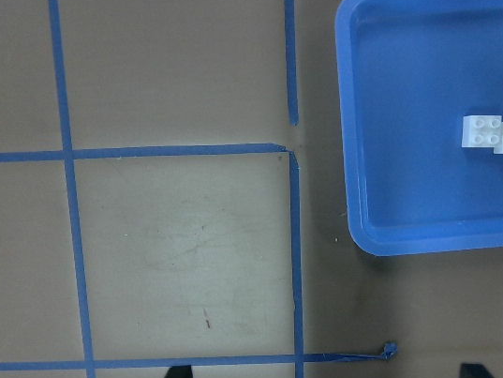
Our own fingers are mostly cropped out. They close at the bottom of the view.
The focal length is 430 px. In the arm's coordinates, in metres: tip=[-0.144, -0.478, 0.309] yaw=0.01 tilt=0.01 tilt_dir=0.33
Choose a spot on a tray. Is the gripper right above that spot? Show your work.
Tray: at (428, 60)
Spot straight below the gripper: (304, 233)
Error right in the image ~ 0.132 m
Error up in the image ~ 0.180 m
Image right, in the arm's axes = (cos(yaw), sin(yaw)) = (cos(0.01), sin(0.01)) = (1.000, 0.010)
Image up, in the arm's axes = (-sin(yaw), cos(yaw)) = (-0.010, 1.000)
Move = error right * image right + error up * image up = 0.132 * (1.000, 0.010) + 0.180 * (-0.010, 1.000) = (0.130, 0.181) m
Goal = tip + move = (-0.144, -0.478) + (0.130, 0.181) = (-0.014, -0.297) m
Distance to move = sqrt(0.130**2 + 0.181**2) = 0.223 m
Lined up (within 0.02 m)? 0.223 >= 0.02, so no
